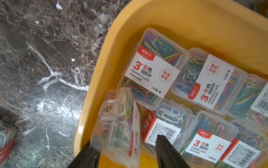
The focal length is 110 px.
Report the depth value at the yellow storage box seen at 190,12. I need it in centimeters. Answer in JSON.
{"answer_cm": 7.7}
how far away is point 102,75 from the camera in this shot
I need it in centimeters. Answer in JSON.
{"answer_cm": 7.2}
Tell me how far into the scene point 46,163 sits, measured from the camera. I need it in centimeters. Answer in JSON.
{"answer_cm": 15.8}
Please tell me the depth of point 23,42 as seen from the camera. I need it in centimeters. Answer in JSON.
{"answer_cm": 11.9}
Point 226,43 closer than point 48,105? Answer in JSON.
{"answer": true}
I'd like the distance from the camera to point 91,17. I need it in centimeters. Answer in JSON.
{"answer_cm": 12.0}
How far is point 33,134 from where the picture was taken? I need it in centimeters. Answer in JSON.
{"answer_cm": 14.6}
